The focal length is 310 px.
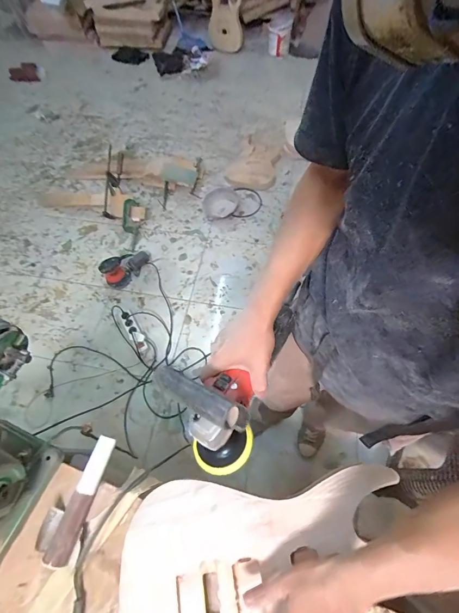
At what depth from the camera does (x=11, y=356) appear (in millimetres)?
403

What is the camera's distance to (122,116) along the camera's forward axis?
1.914 meters

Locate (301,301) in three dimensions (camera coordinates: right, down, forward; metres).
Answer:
(0.120, -0.008, 0.515)

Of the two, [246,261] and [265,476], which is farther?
[246,261]

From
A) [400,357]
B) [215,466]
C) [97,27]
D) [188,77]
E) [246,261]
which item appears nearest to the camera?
[400,357]

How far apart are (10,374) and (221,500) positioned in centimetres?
35.8

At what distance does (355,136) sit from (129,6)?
2.587 meters

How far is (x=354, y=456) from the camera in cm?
114.9

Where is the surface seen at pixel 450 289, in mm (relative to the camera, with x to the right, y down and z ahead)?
(168, -13, 235)

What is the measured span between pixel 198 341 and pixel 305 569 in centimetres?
103.8

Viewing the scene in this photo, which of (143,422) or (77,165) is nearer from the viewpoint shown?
(143,422)

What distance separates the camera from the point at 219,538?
472 mm

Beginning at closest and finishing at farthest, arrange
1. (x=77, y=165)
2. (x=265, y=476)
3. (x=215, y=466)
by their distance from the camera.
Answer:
1. (x=215, y=466)
2. (x=265, y=476)
3. (x=77, y=165)

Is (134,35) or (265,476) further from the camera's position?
(134,35)

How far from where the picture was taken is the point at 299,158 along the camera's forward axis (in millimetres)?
1855

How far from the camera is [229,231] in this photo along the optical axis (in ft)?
5.358

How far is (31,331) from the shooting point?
4.461ft

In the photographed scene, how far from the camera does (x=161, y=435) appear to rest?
3.768ft

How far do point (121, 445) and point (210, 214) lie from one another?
1176 millimetres

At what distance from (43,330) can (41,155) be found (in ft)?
3.353

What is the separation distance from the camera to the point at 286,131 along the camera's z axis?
194.6 cm

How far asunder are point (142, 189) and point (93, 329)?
0.815 meters

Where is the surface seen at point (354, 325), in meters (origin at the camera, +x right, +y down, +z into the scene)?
(0.152, 0.023, 0.375)
